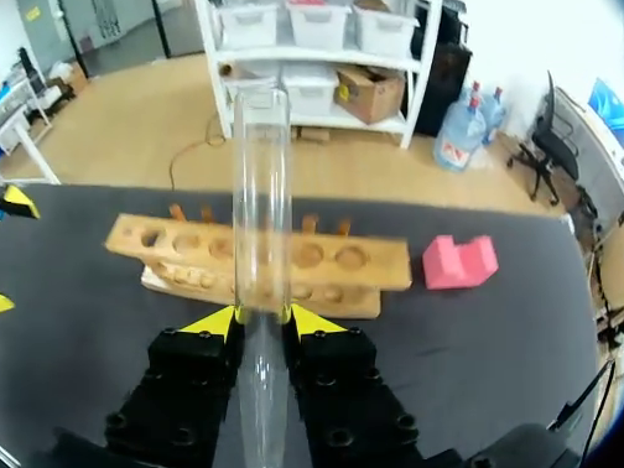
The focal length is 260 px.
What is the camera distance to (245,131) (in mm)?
95

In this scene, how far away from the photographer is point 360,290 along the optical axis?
0.756ft

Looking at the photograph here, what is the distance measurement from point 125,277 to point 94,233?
3.82 inches

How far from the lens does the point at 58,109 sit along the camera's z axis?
1.883 m

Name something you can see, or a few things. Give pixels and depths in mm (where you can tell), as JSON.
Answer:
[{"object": "clear glass test tube", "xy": [261, 198]}, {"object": "holed wooden rack", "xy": [363, 263], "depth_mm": 182}]

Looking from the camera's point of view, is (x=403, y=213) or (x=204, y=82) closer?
(x=403, y=213)

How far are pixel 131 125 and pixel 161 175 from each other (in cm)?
80.2

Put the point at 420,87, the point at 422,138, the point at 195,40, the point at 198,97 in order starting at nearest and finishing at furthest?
the point at 420,87
the point at 422,138
the point at 198,97
the point at 195,40

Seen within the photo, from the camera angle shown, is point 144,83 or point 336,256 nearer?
point 336,256

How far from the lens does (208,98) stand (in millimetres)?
1820

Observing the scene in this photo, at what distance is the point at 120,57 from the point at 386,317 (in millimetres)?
4048

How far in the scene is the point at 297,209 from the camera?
0.308m

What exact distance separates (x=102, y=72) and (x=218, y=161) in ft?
10.292

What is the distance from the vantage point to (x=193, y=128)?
1.602 metres

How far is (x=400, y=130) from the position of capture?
4.823 ft

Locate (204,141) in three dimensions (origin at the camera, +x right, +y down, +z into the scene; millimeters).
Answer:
(-685, -599, 1523)

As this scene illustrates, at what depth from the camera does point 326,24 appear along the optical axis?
917mm

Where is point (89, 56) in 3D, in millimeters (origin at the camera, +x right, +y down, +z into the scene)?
(-3025, -2491, 1995)
